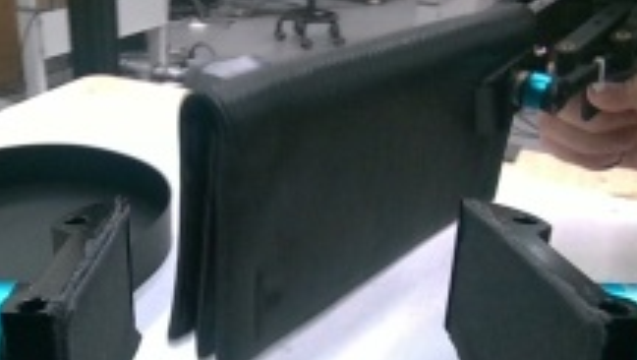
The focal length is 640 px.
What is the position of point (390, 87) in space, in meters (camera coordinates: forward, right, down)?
(0.229, 0.024, -0.031)

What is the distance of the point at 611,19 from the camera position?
297 millimetres

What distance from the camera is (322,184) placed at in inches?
8.43

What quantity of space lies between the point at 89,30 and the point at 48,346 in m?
1.385

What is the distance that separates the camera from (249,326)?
0.204 meters

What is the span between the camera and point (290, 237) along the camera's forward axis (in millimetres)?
208

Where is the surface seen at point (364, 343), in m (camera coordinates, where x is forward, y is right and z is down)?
(0.308, 0.021, 0.079)

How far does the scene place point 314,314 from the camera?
9.23 inches

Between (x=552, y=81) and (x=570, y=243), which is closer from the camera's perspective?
(x=552, y=81)

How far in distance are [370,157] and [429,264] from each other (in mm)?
168

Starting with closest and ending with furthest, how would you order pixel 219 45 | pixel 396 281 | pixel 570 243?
1. pixel 396 281
2. pixel 570 243
3. pixel 219 45

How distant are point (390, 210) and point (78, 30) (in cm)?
125.6

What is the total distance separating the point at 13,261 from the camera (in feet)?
1.106

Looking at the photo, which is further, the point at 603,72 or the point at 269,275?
the point at 603,72

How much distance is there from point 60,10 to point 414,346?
2085 mm

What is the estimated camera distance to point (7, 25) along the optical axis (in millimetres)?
2396

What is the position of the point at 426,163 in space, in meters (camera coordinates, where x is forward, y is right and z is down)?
(0.265, 0.042, -0.006)

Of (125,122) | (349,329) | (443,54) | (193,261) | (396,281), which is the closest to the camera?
(193,261)

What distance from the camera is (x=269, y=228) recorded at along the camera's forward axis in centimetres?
19.8

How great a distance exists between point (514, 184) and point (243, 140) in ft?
1.184

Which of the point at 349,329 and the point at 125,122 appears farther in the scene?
the point at 125,122

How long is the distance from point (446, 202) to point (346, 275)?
7.0 cm

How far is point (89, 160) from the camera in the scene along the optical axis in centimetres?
41.4
